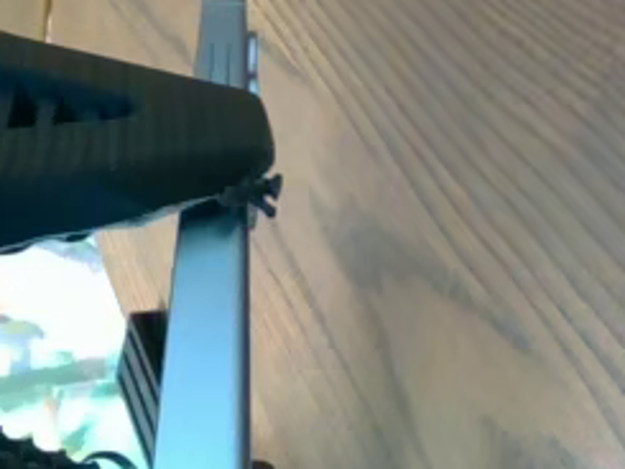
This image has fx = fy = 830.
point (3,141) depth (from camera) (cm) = 7.1
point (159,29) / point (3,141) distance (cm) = 42.9
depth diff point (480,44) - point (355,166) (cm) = -6.0
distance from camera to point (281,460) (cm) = 38.0
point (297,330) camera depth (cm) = 36.1
